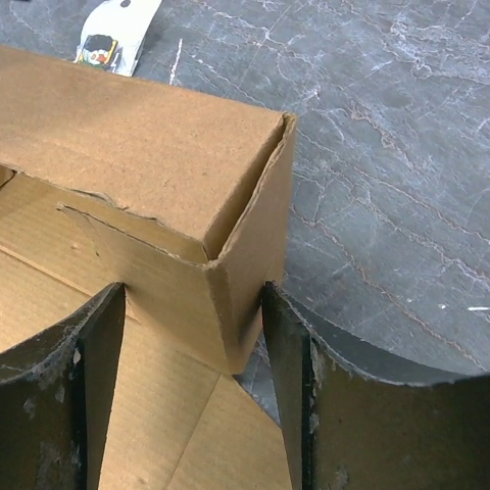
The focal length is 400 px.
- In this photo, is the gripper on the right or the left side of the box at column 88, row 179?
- right
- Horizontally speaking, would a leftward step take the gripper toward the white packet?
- yes
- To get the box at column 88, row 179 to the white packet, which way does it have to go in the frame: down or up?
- up
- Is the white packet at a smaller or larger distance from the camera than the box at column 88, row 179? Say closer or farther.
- farther
